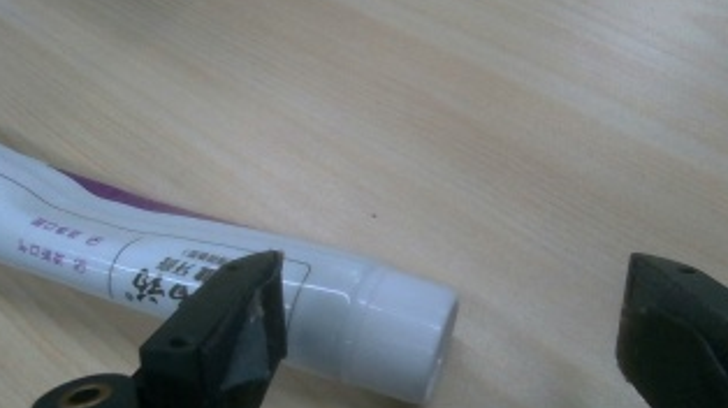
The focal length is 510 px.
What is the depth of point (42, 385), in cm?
13.3
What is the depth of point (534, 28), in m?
0.186
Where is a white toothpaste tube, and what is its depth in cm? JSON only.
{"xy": [56, 223], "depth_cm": 12.1}
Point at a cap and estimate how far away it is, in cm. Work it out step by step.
Position in the image: (406, 307)
Edge pixels: (380, 390), (415, 280)
Apparent span = √((415 − 380)² + (390 − 280)²) = 115 px
Actual span ≈ 2.6 cm
Distance from the camera = focal length × actual span / apparent span = 510 × 2.6 / 115 = 11.5 cm
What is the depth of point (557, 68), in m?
0.176
